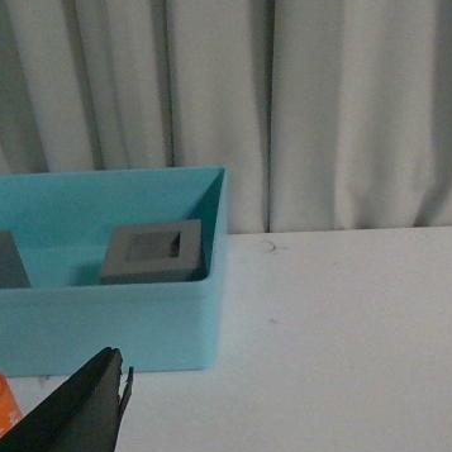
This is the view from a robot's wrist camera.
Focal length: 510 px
the square-recess cube at <160, 251> sideways distance from gripper (inches): left 4.3
lens-to-square-recess cube at <160, 251> distance (inches): 19.0
